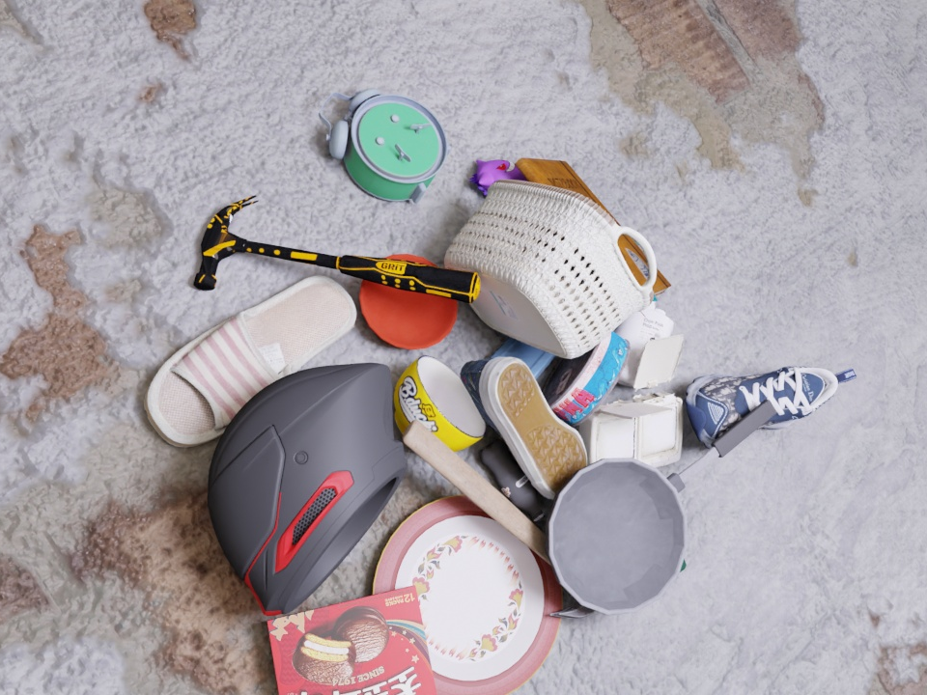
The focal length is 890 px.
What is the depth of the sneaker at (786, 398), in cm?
118.1
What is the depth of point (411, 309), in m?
1.06
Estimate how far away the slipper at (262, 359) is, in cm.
97.7
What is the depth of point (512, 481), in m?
1.05
